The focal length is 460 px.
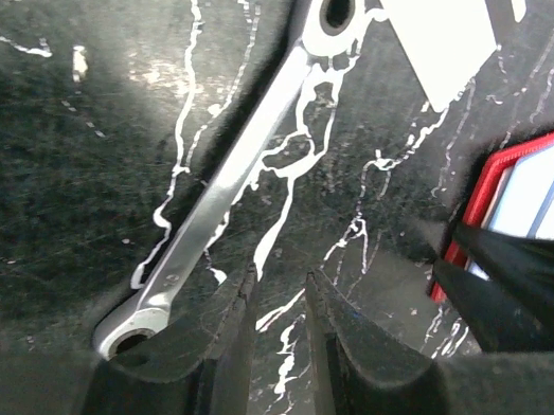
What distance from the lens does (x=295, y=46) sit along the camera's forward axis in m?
0.130

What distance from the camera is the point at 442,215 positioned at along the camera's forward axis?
23.5 centimetres

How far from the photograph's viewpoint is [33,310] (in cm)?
13.0

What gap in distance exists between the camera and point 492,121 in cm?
21.4

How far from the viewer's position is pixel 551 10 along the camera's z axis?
19.3 centimetres

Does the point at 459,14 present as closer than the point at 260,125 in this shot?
No

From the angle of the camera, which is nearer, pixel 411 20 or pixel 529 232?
pixel 411 20

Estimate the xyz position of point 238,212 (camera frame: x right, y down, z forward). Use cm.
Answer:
(-1.3, 0.2, 15.4)

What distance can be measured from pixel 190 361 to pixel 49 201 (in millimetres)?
66

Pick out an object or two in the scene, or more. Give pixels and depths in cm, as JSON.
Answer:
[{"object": "wrench", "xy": [238, 164], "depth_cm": 14.1}]

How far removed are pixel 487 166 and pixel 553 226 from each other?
0.451 feet

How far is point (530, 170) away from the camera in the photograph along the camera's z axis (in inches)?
9.69

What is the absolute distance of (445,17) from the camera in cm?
16.0

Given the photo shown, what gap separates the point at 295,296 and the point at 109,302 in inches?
3.26

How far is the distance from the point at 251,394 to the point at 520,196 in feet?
0.604

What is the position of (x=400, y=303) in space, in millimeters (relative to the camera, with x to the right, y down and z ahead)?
(72, 56, 263)

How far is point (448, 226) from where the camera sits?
0.245 m

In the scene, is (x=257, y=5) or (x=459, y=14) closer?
(x=257, y=5)
